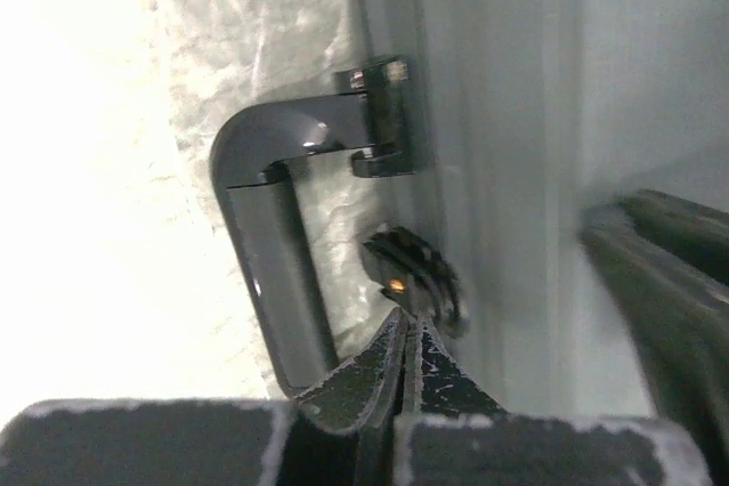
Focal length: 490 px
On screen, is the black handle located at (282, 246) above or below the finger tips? above
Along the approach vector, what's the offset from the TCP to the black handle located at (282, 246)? approx. 1.3 in
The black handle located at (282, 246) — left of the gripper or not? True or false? true
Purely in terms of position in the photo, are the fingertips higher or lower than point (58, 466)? higher
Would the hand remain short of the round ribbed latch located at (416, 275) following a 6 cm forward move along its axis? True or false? false
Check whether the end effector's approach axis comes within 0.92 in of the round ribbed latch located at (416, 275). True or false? true
